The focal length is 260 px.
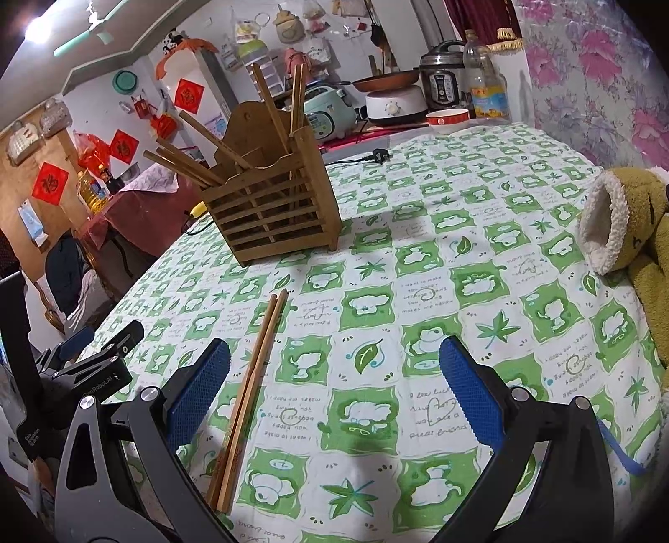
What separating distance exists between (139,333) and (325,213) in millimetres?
223

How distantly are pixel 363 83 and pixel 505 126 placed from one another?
477 millimetres

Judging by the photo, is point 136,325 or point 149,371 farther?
point 149,371

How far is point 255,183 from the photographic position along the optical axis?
0.261 metres

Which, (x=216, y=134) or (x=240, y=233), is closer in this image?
(x=240, y=233)

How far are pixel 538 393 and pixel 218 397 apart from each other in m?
0.228

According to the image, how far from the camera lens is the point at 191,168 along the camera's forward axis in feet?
0.819

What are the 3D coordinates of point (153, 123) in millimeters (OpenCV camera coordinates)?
(-2085, -1651, 2061)

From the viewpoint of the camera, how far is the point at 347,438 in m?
0.126

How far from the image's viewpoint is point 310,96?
2.754 ft

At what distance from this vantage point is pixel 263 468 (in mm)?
120

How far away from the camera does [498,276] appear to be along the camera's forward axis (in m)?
0.176

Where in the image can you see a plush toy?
(626, 222)

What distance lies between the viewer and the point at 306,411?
0.486ft

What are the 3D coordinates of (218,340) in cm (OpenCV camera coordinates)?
(-5.2, 3.3, 10.4)

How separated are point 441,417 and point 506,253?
152mm

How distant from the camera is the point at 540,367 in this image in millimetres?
110

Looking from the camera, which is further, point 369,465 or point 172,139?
point 172,139
